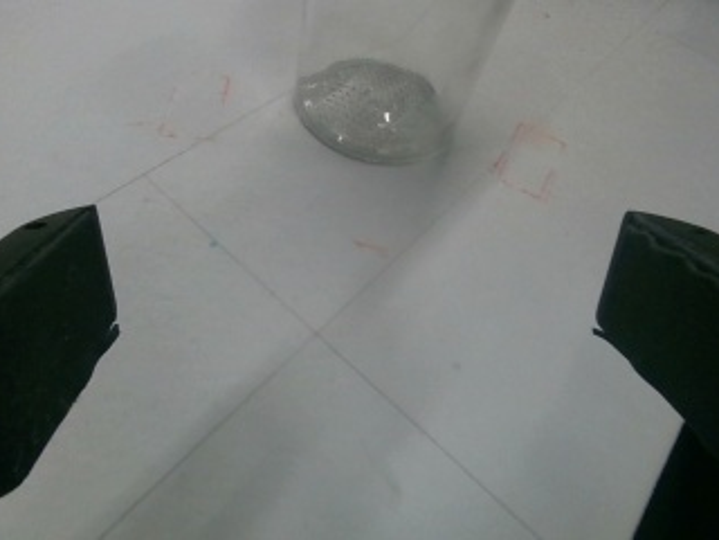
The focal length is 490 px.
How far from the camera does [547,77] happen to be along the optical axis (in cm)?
26.4

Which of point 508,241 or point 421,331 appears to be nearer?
point 421,331

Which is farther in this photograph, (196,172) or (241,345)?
(196,172)

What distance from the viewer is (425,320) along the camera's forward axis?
0.168 metres

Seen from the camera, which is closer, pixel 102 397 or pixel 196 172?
pixel 102 397

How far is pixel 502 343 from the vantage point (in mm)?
169

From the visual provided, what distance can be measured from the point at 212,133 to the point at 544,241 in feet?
0.465

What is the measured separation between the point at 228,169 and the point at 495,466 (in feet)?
0.459

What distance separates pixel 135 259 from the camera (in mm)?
158

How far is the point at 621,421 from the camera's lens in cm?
16.2

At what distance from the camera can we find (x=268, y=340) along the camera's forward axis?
5.99 inches

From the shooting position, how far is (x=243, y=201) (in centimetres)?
18.1

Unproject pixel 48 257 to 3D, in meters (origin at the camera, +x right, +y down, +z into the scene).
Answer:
(-0.045, -0.002, 0.066)

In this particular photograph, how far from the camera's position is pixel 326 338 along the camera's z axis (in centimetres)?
15.7

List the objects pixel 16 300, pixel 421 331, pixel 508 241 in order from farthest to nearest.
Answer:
pixel 508 241
pixel 421 331
pixel 16 300

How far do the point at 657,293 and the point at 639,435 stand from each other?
11.0 centimetres

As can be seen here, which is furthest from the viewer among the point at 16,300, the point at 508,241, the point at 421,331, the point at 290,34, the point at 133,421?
the point at 290,34

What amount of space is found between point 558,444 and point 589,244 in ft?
0.286

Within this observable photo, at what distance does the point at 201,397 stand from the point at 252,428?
1.8 centimetres

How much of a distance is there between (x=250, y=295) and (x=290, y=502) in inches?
2.54

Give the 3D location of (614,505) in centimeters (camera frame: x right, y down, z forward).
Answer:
(7.4, 6.9, 14.7)

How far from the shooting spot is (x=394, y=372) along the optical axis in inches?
6.10

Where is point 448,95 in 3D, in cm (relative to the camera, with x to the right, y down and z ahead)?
(3.5, -6.9, 19.5)
